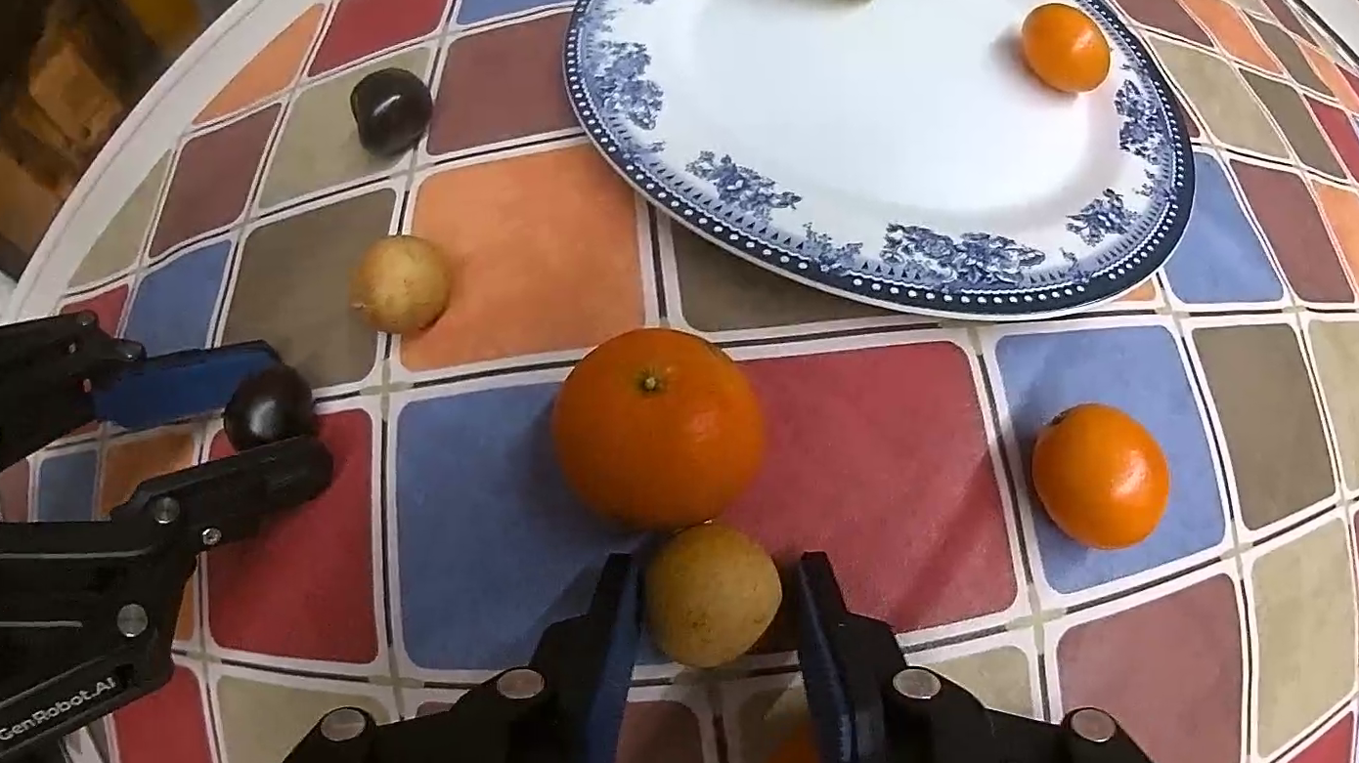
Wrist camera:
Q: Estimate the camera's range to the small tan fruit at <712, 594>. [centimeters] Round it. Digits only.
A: 10
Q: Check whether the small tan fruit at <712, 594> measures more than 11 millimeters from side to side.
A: Yes
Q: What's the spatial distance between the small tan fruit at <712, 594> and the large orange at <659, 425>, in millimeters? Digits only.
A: 31
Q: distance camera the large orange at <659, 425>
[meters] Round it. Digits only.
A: 0.10
